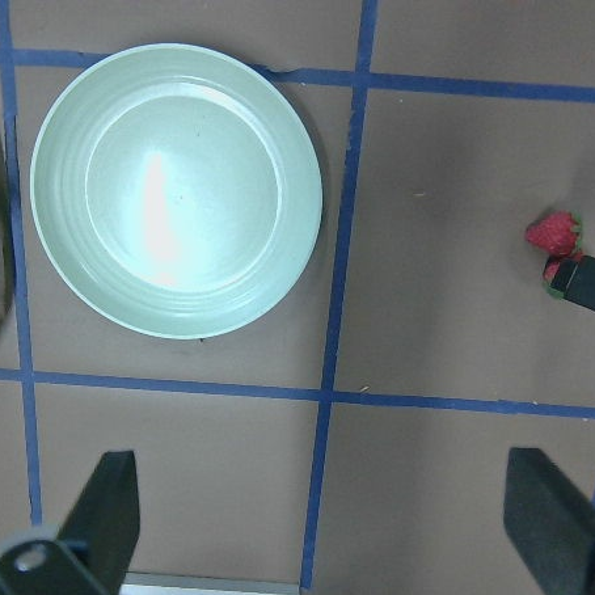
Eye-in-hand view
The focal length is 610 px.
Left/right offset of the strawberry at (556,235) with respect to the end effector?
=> Right 0.172 metres.
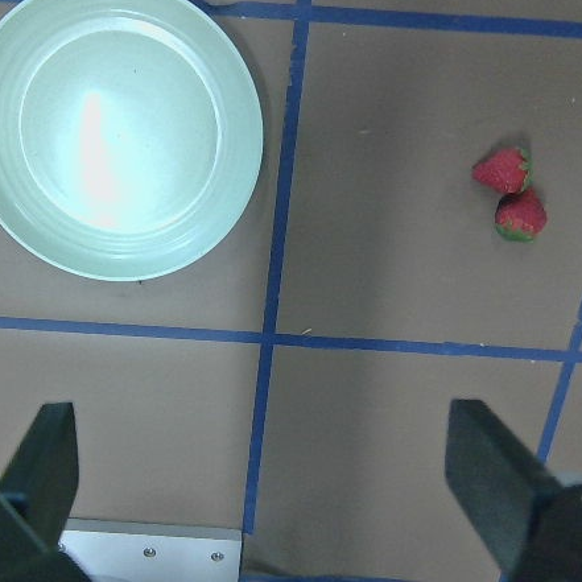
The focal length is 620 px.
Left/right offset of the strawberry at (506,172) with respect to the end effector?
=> Right 0.173 metres.
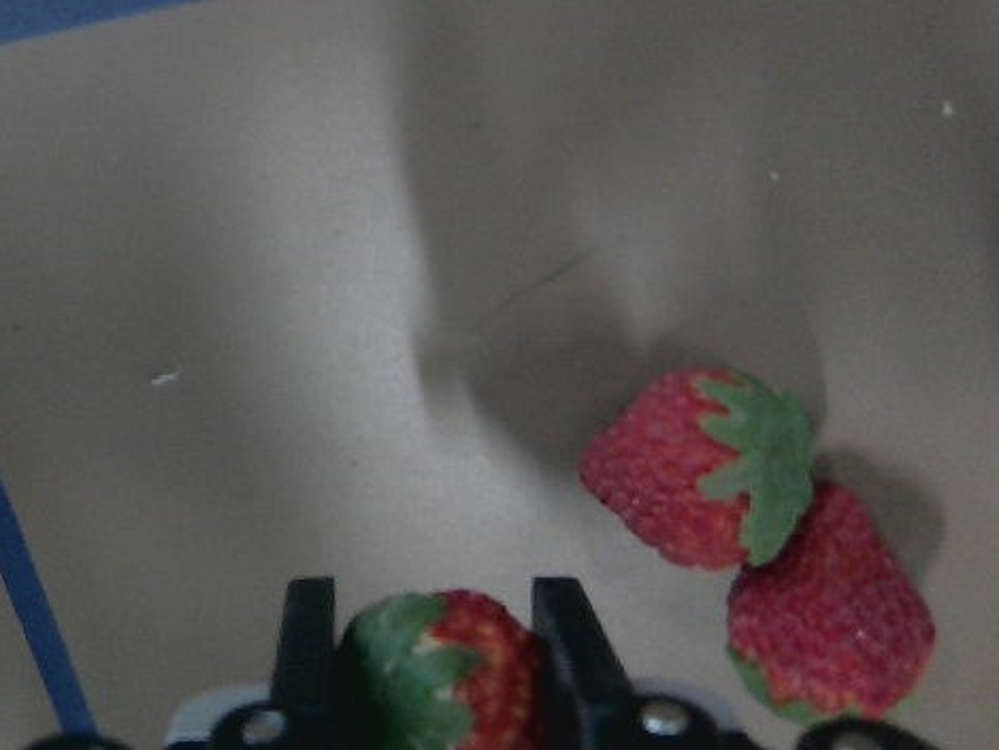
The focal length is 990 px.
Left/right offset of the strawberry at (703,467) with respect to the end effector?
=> Right 0.039 metres.
